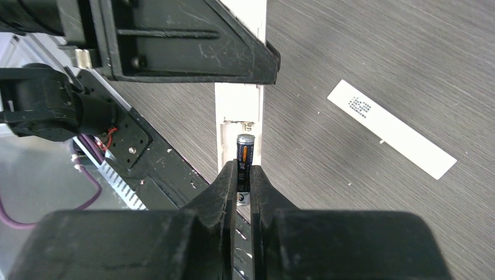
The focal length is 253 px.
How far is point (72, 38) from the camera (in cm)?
11.8
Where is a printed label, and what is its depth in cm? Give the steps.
Location: (391, 128)
Edge pixels: (333, 90), (447, 171)
Apparent size = sqrt((447 - 333)**2 + (171 - 90)**2) = 140 px
Physical size ~ 15.1 cm
Depth = focal length * physical size / apparent size = 253 * 15.1 / 140 = 27.3 cm
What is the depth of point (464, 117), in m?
0.268
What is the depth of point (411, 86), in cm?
28.4
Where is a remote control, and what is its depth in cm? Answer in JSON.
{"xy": [228, 110], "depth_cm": 15.4}
